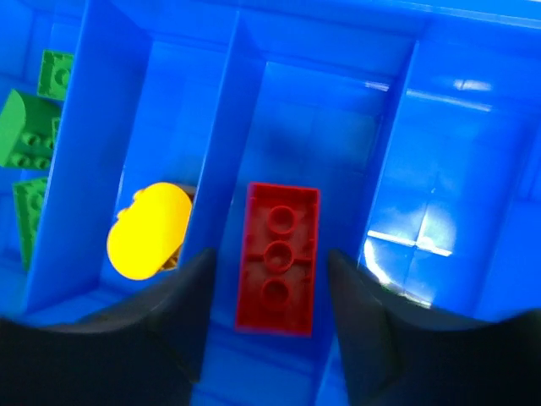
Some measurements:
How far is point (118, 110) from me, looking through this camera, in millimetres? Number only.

210

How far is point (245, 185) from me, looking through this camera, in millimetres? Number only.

214

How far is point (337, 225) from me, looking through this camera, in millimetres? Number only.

205

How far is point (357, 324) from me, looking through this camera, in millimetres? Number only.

77

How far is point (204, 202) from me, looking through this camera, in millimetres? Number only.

172

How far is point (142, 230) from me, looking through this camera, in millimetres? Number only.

192

